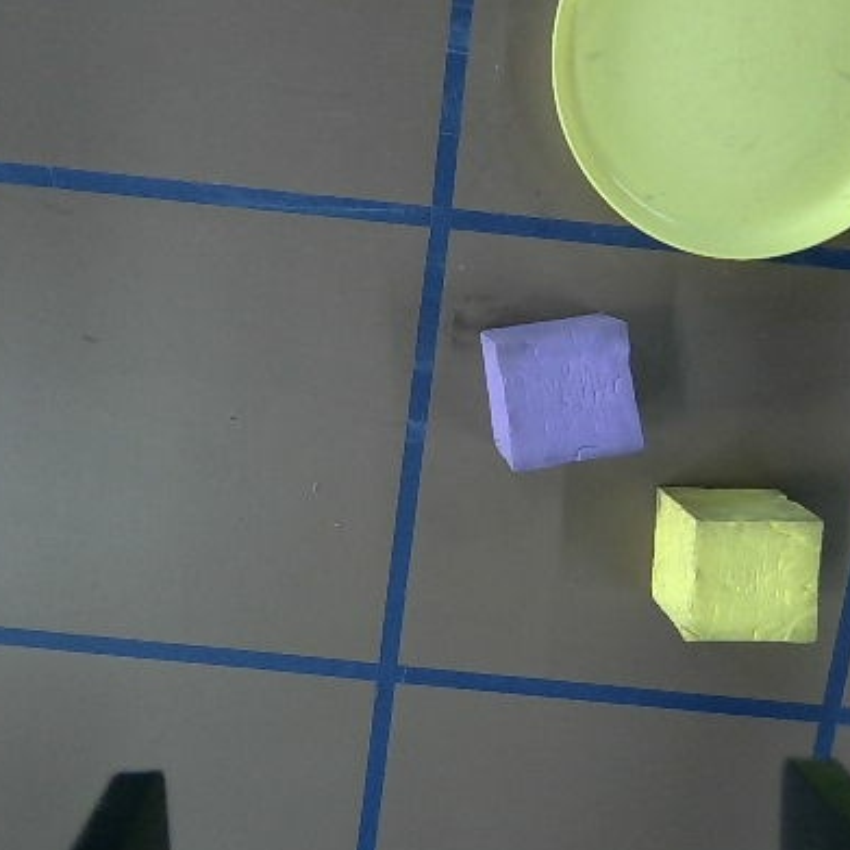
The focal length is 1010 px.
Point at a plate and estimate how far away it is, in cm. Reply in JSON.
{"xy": [757, 42], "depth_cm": 47.4}
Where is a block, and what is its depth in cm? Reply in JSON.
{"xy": [738, 553], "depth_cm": 46.4}
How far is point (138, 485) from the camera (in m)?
0.519
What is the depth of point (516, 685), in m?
0.541
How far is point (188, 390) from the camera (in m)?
0.509
